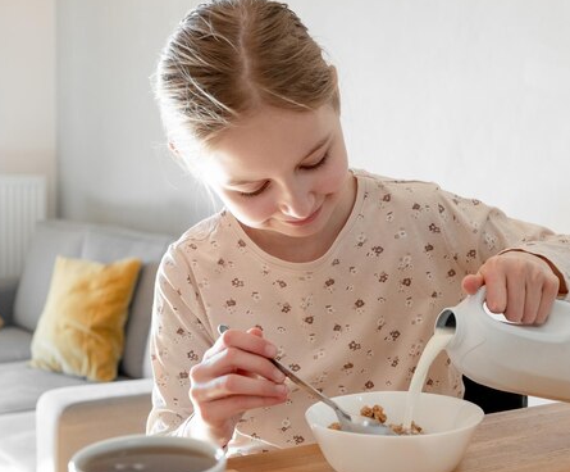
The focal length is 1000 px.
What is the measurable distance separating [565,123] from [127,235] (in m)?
2.07

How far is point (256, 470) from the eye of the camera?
3.10ft

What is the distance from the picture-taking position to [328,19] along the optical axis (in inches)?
116

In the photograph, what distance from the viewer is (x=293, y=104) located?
1218 millimetres

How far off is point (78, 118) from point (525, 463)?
13.8ft

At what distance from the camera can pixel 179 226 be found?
3981mm

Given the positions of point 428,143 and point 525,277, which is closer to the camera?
point 525,277

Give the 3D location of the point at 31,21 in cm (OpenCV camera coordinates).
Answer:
(-128, -108, 506)

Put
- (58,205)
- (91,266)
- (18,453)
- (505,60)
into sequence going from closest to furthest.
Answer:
(505,60), (18,453), (91,266), (58,205)

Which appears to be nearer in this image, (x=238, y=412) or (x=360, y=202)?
(x=238, y=412)

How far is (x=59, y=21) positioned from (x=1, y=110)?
0.54m

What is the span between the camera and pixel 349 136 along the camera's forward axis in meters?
2.86

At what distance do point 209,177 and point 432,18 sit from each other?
1.39 metres

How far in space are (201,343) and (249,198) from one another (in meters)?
0.26

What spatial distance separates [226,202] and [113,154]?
3339mm

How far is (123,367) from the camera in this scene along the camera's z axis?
3.46m

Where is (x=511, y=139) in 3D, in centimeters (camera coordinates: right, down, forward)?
(52, -22, 228)

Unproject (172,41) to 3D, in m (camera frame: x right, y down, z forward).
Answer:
(-0.15, -0.25, 1.29)

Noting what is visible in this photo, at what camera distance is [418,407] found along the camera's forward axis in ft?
3.39

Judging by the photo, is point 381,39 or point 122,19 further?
point 122,19

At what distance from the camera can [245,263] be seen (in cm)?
143

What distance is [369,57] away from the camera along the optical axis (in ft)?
9.05

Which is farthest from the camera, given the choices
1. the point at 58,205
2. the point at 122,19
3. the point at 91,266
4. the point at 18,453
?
the point at 58,205
